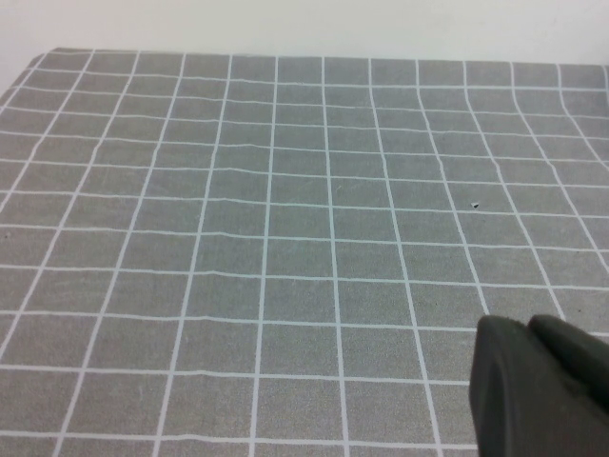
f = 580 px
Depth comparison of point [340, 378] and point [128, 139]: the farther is point [128, 139].
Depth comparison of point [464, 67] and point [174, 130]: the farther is point [464, 67].
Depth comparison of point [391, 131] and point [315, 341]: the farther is point [391, 131].
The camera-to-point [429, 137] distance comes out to 52.5 centimeters.
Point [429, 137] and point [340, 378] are 27.0 centimeters apart.
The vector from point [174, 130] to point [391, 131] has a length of 19.4 centimeters.
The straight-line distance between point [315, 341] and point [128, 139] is 25.6 centimeters.
